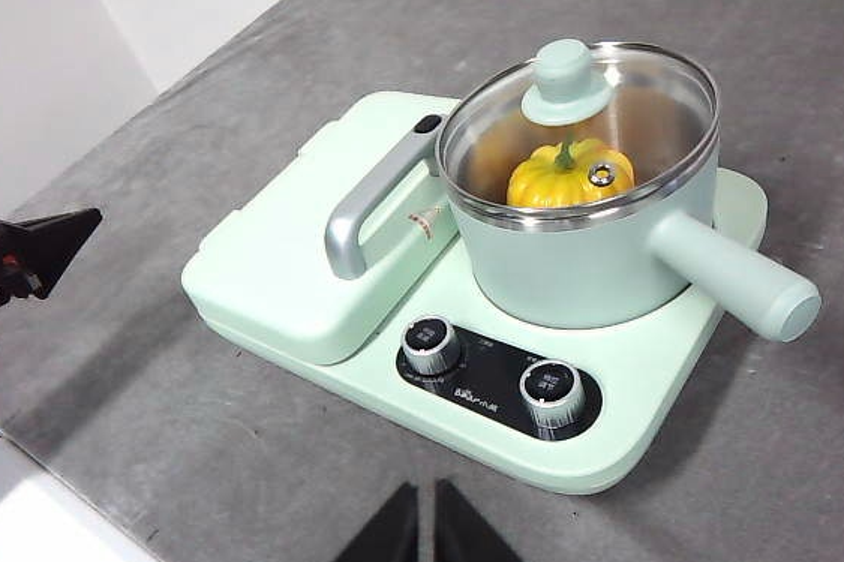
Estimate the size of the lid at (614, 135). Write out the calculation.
Actual size ≈ 15.7 cm
Edge pixels: (441, 135), (715, 135)
Size in pixels = 715 - 441 = 274 px
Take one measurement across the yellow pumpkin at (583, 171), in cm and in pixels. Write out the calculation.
Actual size ≈ 7.5 cm
Edge pixels: (510, 177), (631, 168)
Size in pixels = √((631 - 510)² + (177 - 168)²) = 121 px
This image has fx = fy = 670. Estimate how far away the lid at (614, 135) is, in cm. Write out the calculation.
Depth = focal length × actual size / size in pixels = 670 × 15.7 / 274 = 38.4 cm
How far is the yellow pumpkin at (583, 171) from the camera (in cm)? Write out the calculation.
Depth = focal length × actual size / size in pixels = 670 × 7.5 / 121 = 41.5 cm
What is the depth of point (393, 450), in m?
0.45
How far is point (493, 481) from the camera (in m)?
0.42
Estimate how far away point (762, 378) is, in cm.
40.9
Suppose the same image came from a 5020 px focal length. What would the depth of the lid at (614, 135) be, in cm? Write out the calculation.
Depth = focal length × actual size / size in pixels = 5020 × 15.7 / 274 = 287.6 cm
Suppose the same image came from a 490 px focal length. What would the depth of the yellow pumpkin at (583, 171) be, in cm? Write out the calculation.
Depth = focal length × actual size / size in pixels = 490 × 7.5 / 121 = 30.4 cm
